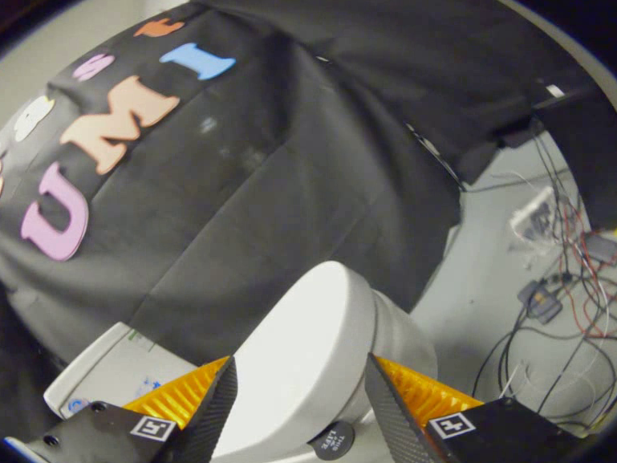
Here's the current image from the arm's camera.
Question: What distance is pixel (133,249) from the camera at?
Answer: About 64.7 centimeters.

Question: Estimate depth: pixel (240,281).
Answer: It's about 71.5 centimeters away.

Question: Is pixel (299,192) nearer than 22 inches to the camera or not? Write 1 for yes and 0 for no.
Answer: 0

